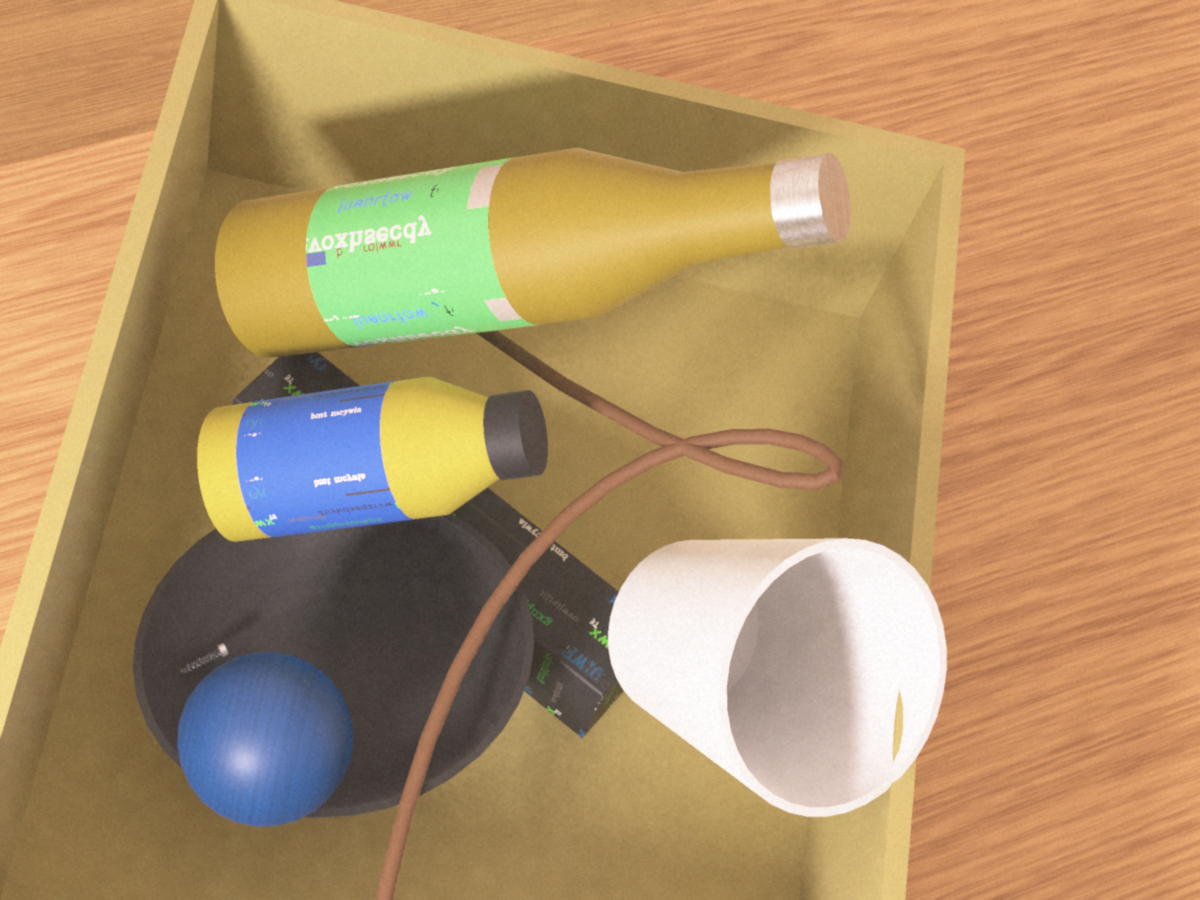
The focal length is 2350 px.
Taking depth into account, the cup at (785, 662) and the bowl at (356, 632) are 6.2 in apart.
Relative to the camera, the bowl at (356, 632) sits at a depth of 34.1 in.
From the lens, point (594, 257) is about 31.5 in away.
